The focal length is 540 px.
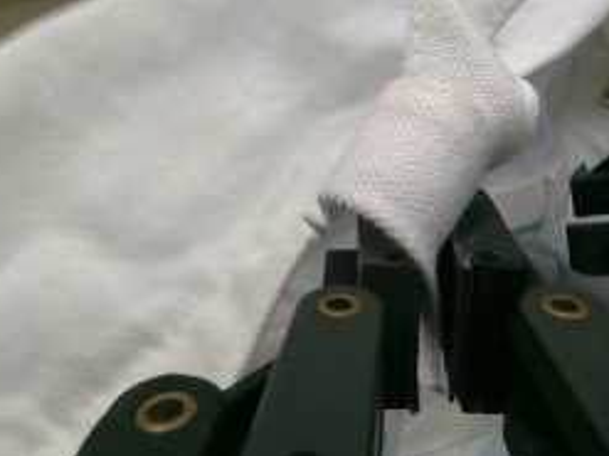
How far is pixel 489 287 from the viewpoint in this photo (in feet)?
0.253

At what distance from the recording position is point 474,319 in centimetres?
7.9

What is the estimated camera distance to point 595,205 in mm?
277

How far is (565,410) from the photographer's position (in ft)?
0.185

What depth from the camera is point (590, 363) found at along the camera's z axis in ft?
0.192

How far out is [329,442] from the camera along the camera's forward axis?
0.054 m

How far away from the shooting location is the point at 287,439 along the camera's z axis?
2.14 inches

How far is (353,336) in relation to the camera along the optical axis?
0.217 feet

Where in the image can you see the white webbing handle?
(445, 129)
